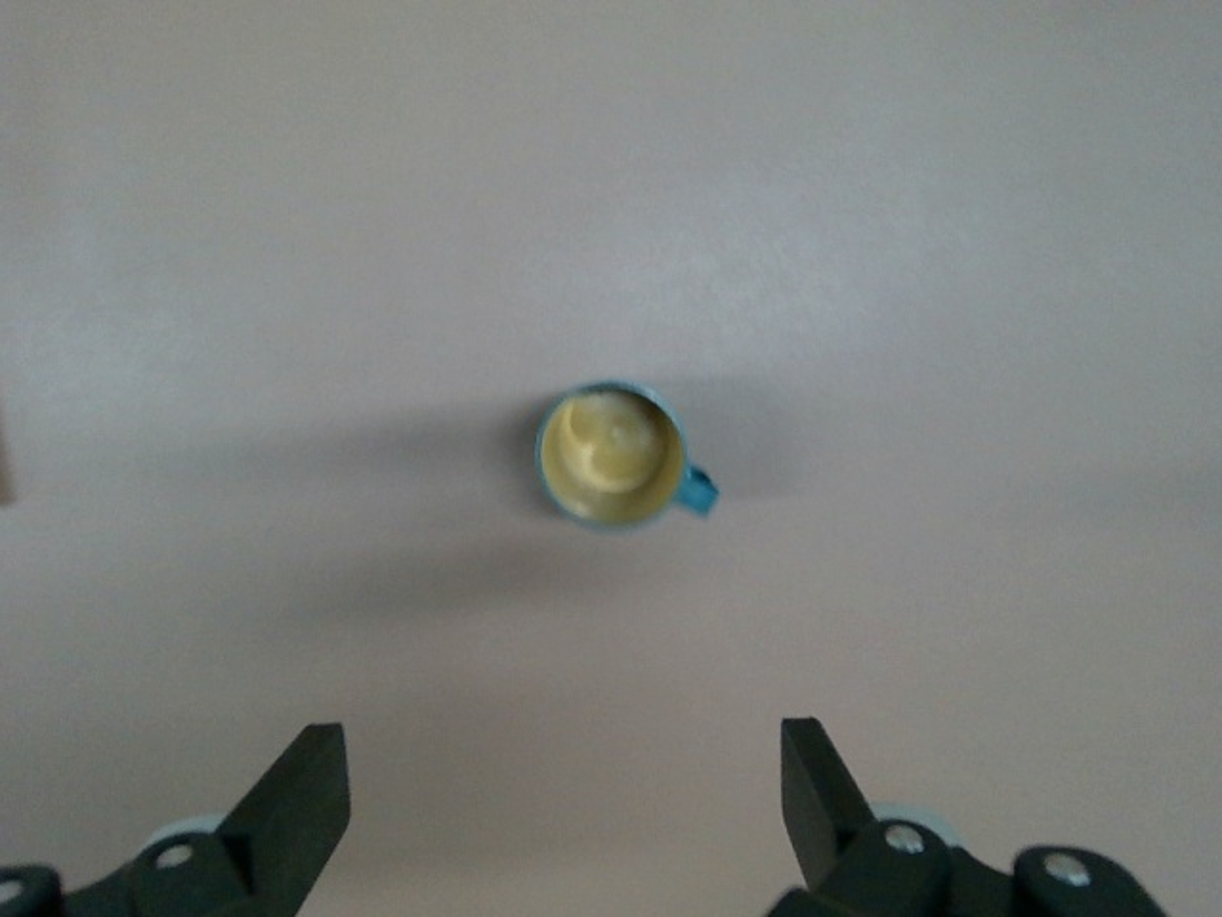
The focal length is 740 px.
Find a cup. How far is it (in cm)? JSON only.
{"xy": [613, 467], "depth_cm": 49.6}
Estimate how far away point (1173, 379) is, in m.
0.483
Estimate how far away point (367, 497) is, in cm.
50.6
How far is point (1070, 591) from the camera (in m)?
0.505
